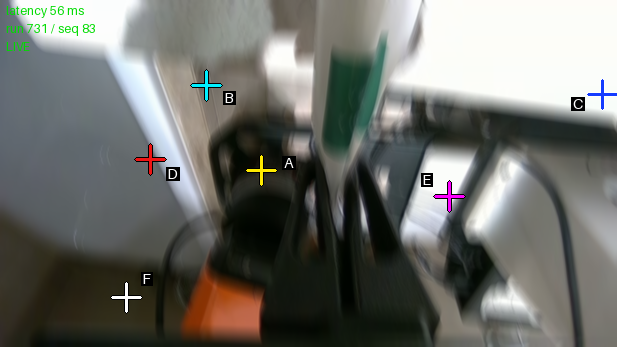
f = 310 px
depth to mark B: 602mm
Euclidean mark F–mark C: 1662mm
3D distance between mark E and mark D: 691mm
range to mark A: 326mm
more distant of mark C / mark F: mark F
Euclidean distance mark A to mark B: 356mm
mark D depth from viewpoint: 763mm
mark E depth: 346mm
